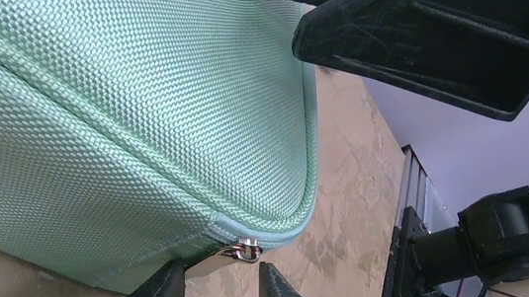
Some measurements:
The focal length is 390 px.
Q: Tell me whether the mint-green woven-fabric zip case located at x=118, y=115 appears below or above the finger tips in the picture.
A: above
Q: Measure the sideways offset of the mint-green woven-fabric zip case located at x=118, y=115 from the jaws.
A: 25 mm to the left
